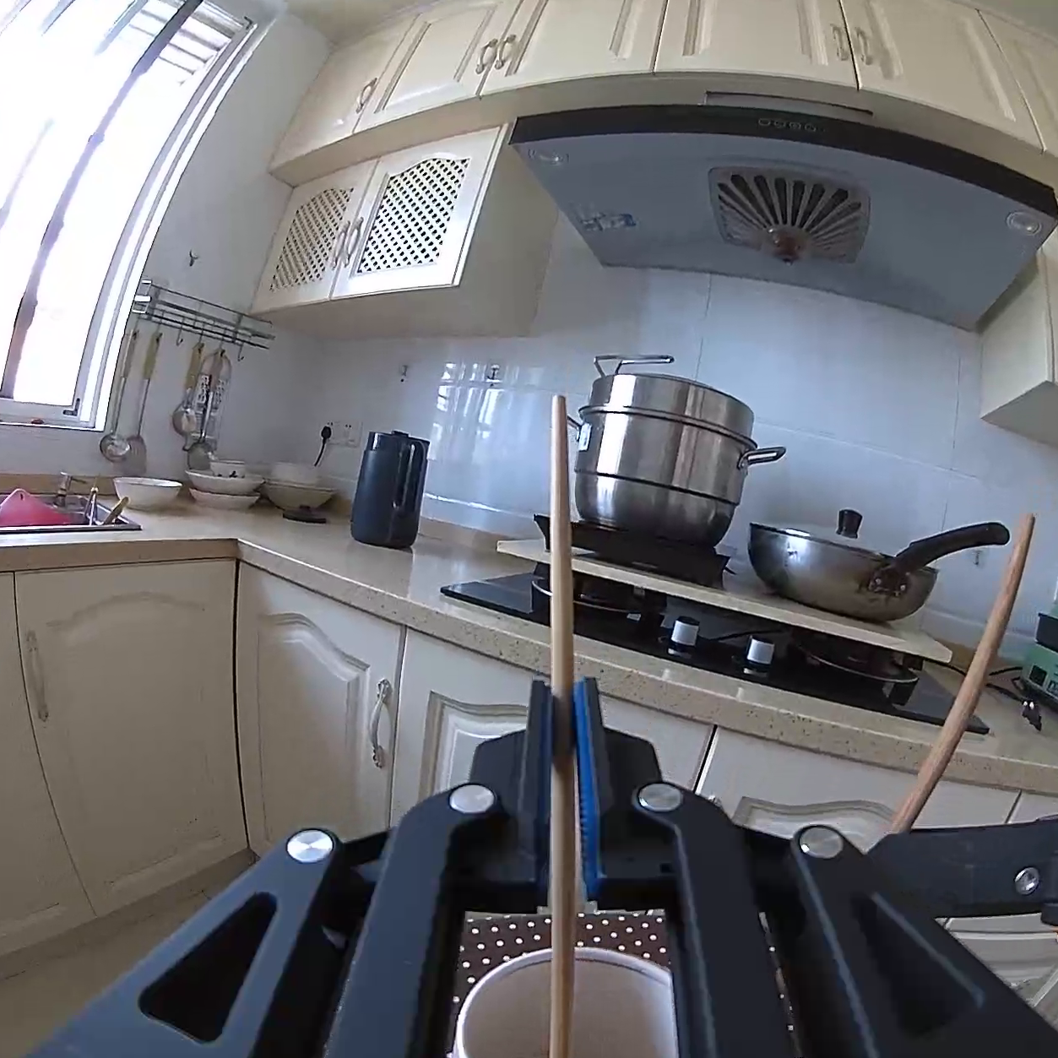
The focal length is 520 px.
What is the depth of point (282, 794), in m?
0.81
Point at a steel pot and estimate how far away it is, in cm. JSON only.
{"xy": [668, 451], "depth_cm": 71.0}
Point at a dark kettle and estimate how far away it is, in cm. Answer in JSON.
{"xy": [386, 508], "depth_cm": 97.4}
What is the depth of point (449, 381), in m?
1.27
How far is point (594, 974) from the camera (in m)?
0.14
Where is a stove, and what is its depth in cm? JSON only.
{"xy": [677, 631], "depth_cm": 64.3}
